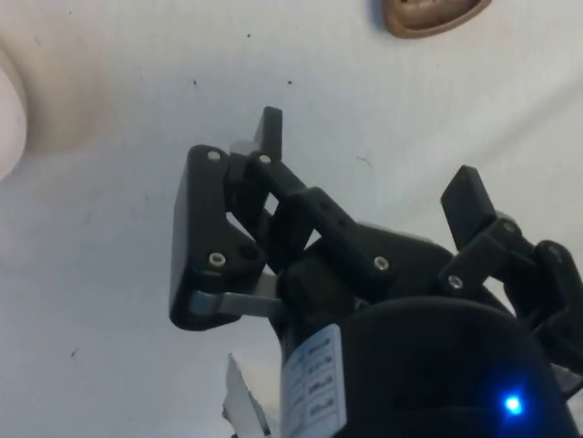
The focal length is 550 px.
<question>Is it pixel [106, 262] or pixel [484, 34] that's farther from the camera? Reply in plain English.</question>
<answer>Pixel [106, 262] is more distant.</answer>
<question>Is it pixel [467, 32] or pixel [10, 322] that's farther from the camera? Reply in plain English.</question>
<answer>Pixel [10, 322] is more distant.</answer>
<question>Is it pixel [121, 234] or pixel [5, 74] that's farther from the camera? Reply in plain English.</question>
<answer>Pixel [121, 234] is more distant.</answer>
<question>Please tell me the depth of pixel [147, 143] as seen from the camera. Reply in plain English.</question>
<answer>16.5 in.</answer>
<question>How far do you reckon pixel [484, 34] is from pixel [10, 322]? Reply in plain English.</question>
<answer>About 18.7 in.</answer>
<question>Can you estimate how far pixel [5, 74] is from pixel [106, 262]? Reply in plain English.</question>
<answer>About 8.0 in.</answer>
<question>Distance between pixel [147, 143] and pixel [121, 234] please
Reply in plain English.</question>
<answer>3.6 in or so.</answer>
